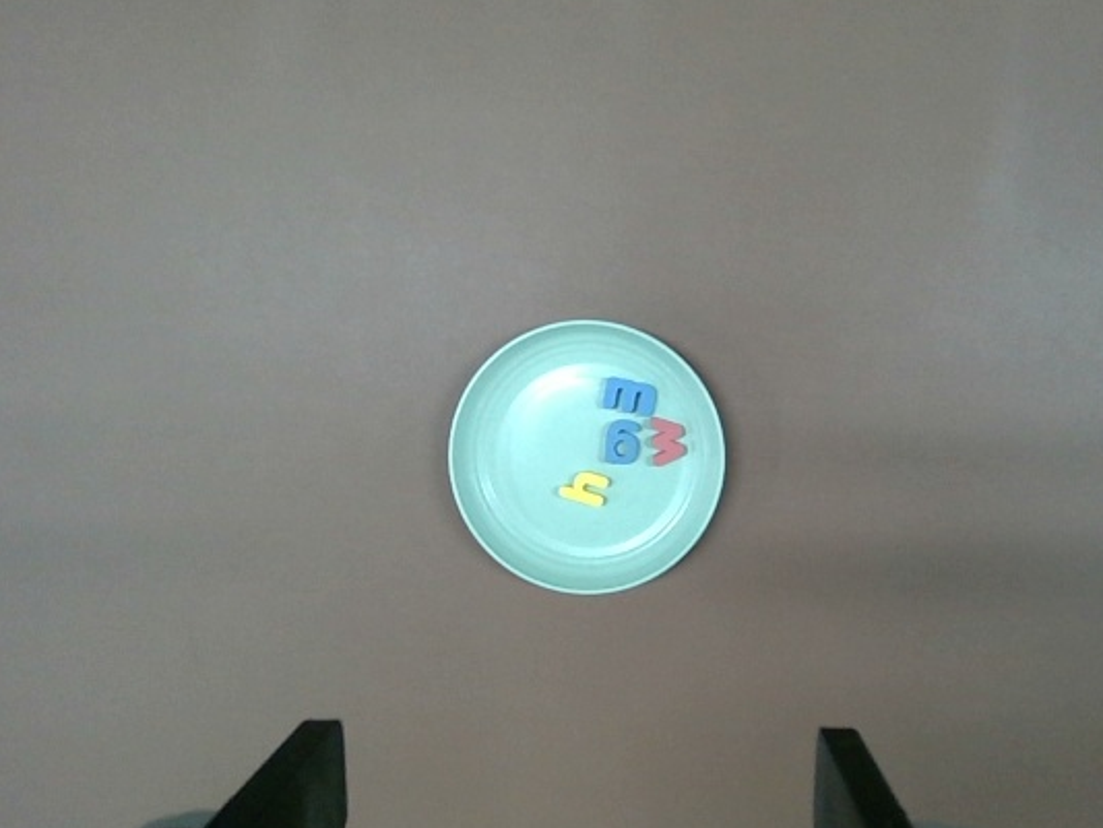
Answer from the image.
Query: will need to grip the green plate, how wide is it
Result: 19.9 cm.
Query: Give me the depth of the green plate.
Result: 59.9 cm.
